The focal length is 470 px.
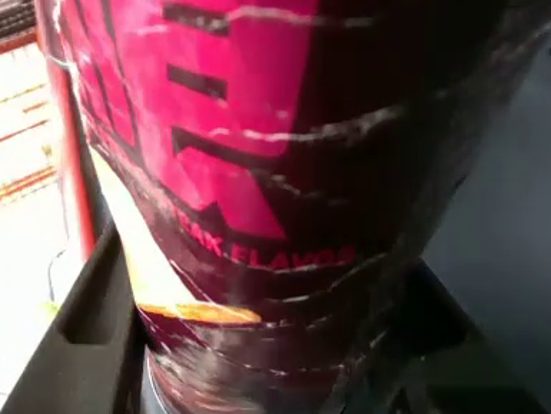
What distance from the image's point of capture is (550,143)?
0.297m

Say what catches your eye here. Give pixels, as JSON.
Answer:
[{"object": "can", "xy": [304, 175]}]

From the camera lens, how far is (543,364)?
207 millimetres

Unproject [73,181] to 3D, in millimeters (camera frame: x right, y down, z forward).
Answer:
(-112, -14, 247)

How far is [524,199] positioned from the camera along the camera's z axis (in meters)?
0.267

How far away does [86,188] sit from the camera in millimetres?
244

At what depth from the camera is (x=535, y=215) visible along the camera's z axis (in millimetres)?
260

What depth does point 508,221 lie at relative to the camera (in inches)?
10.07

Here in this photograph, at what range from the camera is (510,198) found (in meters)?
0.267

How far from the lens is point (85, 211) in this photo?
23.5 cm
